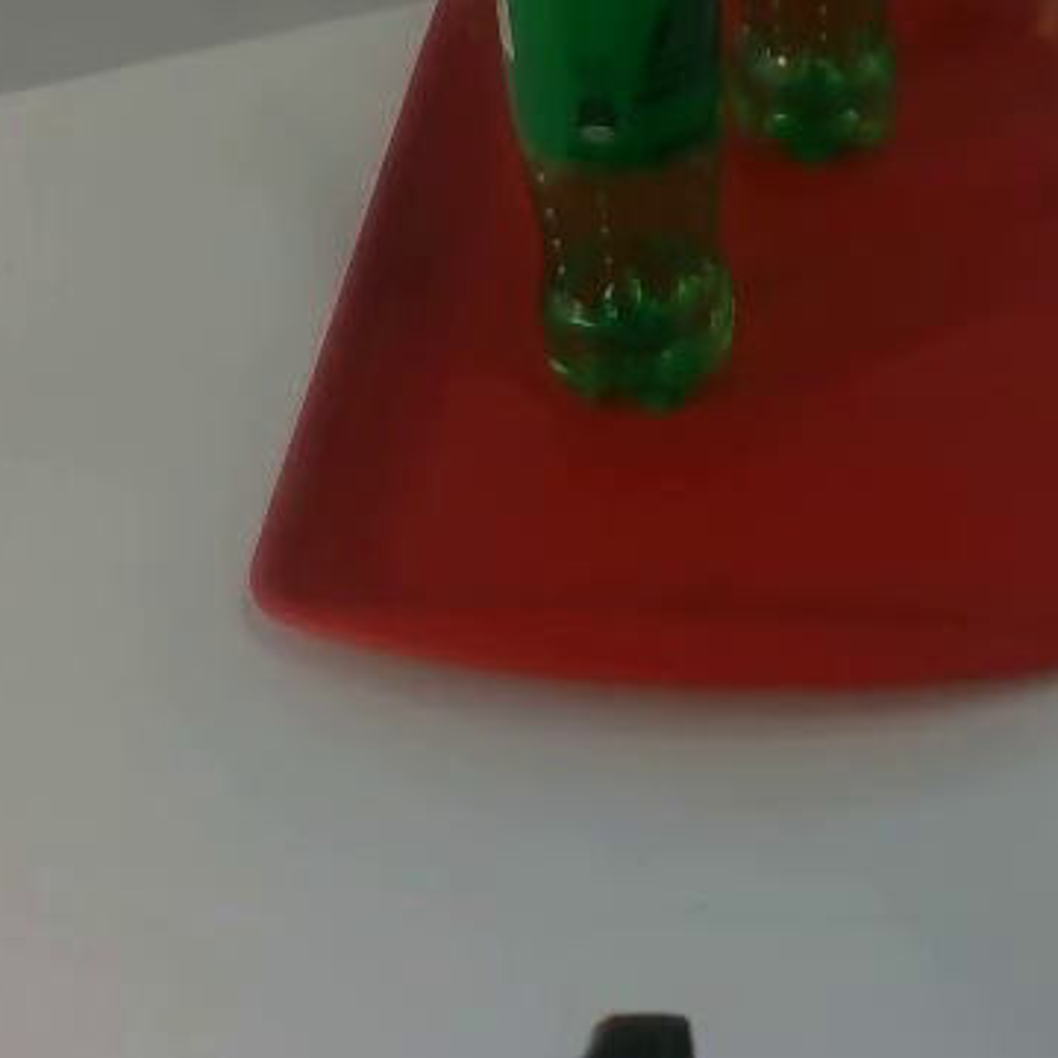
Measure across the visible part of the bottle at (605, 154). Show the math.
True size ≈ 5.4 cm
Endpoints: (527, 157), (718, 150)
Size in the image = √((718 − 527)² + (157 − 150)²) = 191 px
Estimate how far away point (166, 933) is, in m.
0.454
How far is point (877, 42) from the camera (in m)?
0.640
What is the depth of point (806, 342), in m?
0.593
